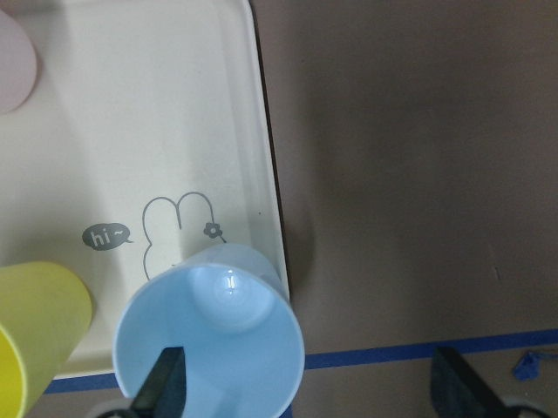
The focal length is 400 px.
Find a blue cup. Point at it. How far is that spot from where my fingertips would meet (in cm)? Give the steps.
Where the fingertips would meet: at (312, 355), depth ≈ 16.0 cm
Blue cup: at (220, 305), depth ≈ 24.7 cm
Ahead = object depth − fingertip depth = 24.7 − 16.0 = 8.7 cm
Right of the fingertips ≈ -5.0 cm
Down from the fingertips ≈ 0.0 cm
Distance = √(ahead² + right² + down²) = √(8.7² + (-5.0)² + 0.0²) = 10.0 cm
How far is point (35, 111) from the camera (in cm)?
23.0
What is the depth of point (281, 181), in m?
0.239
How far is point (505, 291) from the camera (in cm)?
24.9
